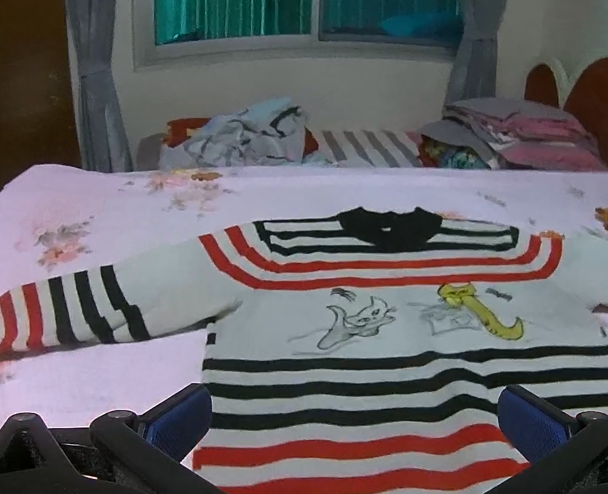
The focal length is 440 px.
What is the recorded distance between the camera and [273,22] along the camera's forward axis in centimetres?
198.4

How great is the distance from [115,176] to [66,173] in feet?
0.381

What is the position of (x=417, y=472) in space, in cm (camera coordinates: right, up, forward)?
(8.2, -17.0, 28.9)

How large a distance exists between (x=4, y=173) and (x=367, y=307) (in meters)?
2.422

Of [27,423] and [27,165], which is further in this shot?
[27,165]

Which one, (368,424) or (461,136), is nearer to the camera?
(368,424)

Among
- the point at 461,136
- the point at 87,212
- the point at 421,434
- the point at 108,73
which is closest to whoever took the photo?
the point at 421,434

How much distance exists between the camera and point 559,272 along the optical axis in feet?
1.717

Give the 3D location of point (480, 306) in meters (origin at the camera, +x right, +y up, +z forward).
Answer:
(0.202, -0.067, 0.469)

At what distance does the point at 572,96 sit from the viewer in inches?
65.92

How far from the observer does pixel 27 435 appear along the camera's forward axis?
77 mm

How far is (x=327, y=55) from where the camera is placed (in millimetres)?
2043

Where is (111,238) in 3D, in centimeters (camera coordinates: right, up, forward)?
(-29.0, 1.7, 60.8)

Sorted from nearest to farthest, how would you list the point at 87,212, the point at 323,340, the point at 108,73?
1. the point at 323,340
2. the point at 87,212
3. the point at 108,73

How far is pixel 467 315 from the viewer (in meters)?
0.452

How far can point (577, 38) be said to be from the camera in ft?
5.420

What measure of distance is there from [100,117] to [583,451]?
2.215m

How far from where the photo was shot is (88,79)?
5.903ft

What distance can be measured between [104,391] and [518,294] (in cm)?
47.7

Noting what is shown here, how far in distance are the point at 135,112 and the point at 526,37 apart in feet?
6.928

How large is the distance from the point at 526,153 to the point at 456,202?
2.418 ft

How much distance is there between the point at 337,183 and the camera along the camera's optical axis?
0.779 metres

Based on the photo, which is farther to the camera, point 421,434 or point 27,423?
point 421,434
